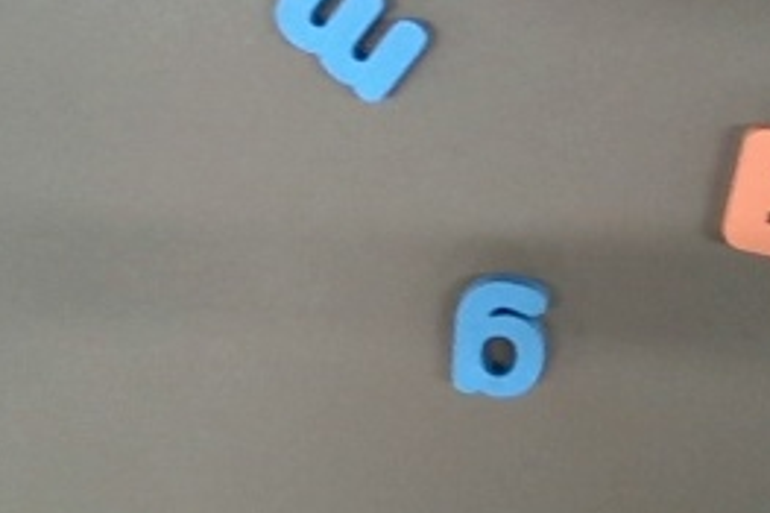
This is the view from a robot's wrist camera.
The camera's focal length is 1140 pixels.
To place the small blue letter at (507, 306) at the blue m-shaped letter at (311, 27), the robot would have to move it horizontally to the left in the image.
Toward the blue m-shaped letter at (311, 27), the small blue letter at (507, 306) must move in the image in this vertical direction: up.
